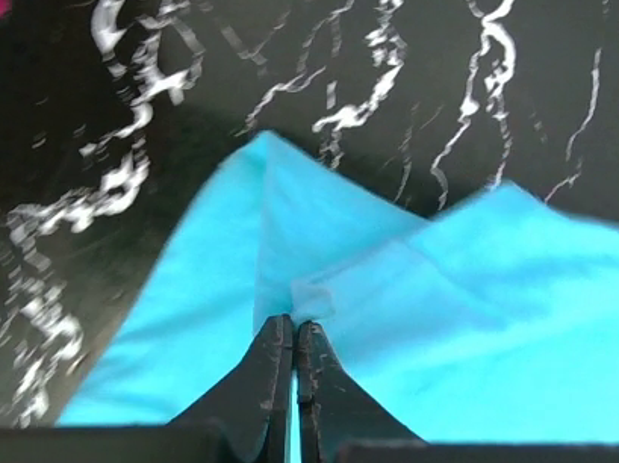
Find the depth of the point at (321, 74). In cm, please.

~27.3cm

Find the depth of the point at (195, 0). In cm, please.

~27.4cm

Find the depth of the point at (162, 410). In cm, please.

~24.4cm

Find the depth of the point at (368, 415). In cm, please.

~8.6cm

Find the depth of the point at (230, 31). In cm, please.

~27.3cm

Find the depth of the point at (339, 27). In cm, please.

~27.5cm

